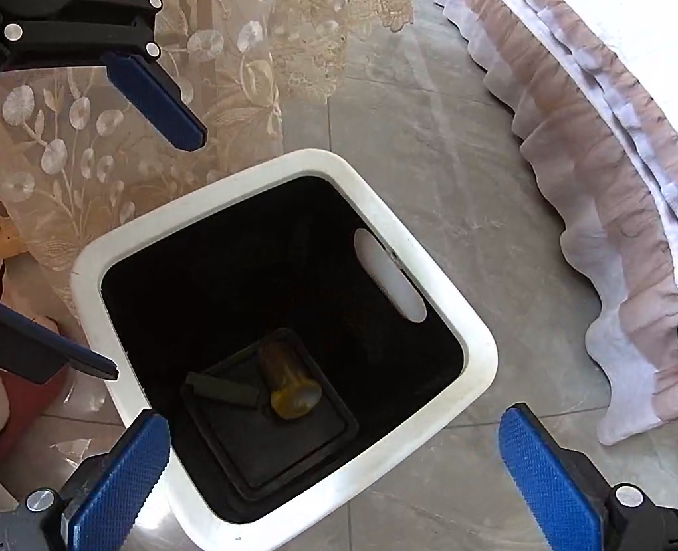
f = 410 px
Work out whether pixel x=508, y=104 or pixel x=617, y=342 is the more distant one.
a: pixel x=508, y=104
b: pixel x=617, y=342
a
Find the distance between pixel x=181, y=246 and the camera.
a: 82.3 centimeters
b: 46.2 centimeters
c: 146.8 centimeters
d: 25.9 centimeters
d
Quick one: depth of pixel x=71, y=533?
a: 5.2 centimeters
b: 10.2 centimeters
a
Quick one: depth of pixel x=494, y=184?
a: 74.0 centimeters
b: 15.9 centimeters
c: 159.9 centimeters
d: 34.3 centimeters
a
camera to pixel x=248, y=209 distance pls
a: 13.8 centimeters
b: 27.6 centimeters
b
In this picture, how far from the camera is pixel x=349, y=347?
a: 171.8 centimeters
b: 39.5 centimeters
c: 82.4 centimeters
b
